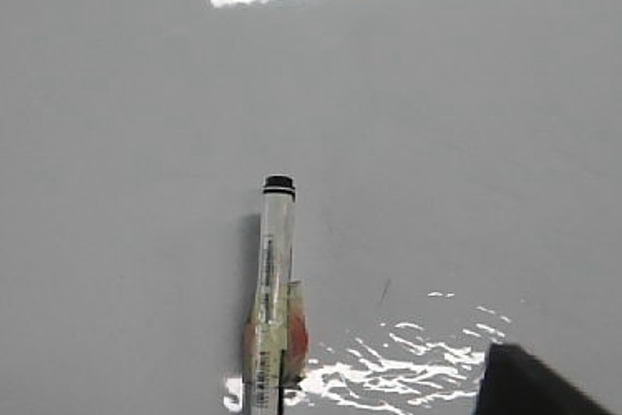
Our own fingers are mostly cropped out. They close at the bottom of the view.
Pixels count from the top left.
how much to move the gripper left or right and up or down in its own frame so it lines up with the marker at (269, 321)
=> You'd move 0.027 m right and 0.124 m down.
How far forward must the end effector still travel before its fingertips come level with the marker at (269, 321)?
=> 0.223 m in the pointing direction.
